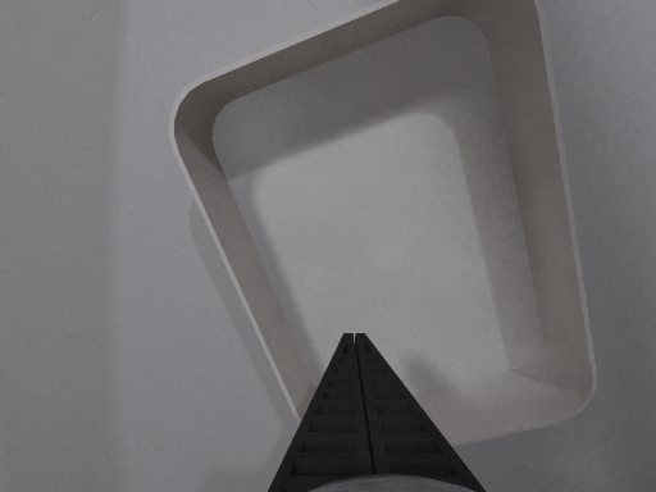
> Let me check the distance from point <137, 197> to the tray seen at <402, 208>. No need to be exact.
174mm.
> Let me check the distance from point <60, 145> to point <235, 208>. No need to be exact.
119mm.
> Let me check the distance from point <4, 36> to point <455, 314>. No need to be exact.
329mm.
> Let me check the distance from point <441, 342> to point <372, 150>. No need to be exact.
143mm.
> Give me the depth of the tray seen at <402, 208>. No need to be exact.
203mm.
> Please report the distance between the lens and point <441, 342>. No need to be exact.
229mm.
